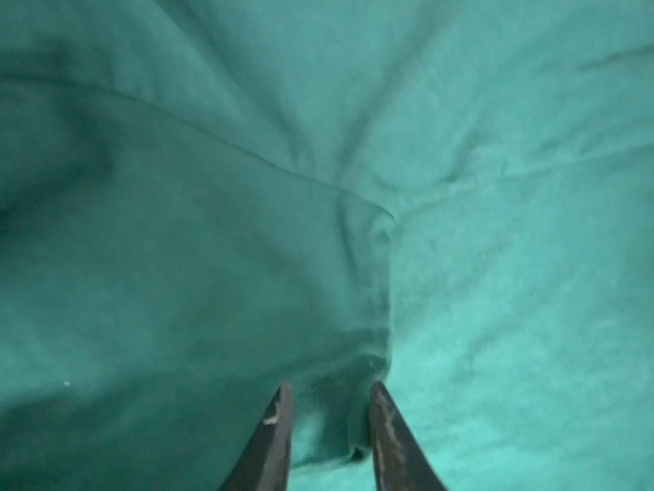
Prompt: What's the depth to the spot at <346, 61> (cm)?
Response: The spot at <346, 61> sits about 11.5 centimetres away.

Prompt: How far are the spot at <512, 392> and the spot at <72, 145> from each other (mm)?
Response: 220 millimetres or so.

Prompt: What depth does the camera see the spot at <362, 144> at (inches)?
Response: About 4.6 inches from the camera.

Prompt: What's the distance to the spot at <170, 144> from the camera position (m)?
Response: Looks like 0.108 metres.

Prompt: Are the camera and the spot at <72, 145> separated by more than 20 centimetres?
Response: No.

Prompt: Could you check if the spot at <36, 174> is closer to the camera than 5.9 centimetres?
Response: No.

